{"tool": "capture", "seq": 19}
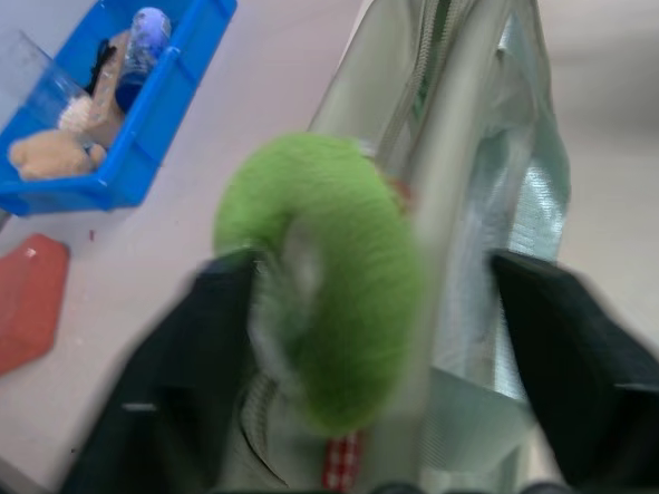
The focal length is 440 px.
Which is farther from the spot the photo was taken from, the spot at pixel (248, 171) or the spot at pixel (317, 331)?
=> The spot at pixel (248, 171).
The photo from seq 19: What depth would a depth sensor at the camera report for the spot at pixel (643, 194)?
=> 249 mm.
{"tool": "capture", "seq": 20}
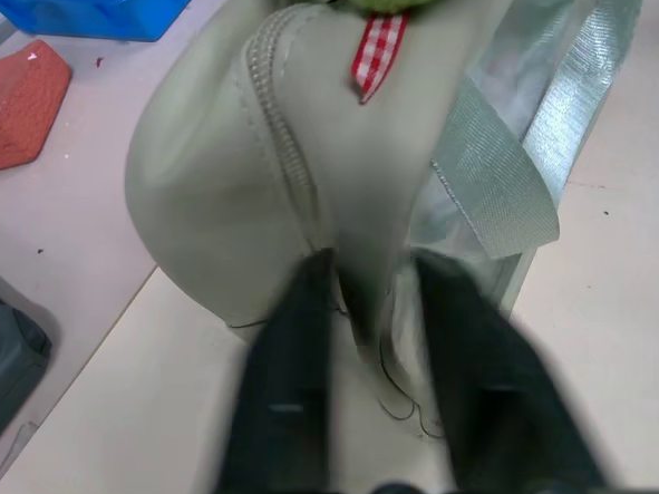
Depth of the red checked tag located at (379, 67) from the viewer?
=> 81 mm.
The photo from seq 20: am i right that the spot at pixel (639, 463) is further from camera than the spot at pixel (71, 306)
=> No.
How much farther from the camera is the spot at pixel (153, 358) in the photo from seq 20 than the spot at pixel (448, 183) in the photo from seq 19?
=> 132 mm.
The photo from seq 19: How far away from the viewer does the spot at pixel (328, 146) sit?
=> 105 mm.
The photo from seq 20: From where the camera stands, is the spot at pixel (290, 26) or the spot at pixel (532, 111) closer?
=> The spot at pixel (290, 26).
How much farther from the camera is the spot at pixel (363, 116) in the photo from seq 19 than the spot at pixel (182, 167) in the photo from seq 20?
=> 67 mm.
